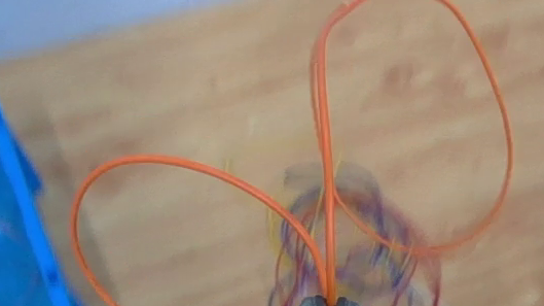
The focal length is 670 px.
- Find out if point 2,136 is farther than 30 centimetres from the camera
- yes
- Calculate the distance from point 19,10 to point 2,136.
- Between point 19,10 and point 2,136, the distance is 18.0 centimetres.
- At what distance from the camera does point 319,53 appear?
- The range from the camera to point 319,53 is 68.8 centimetres.
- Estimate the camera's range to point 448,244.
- Point 448,244 has a depth from the camera of 60.2 centimetres.
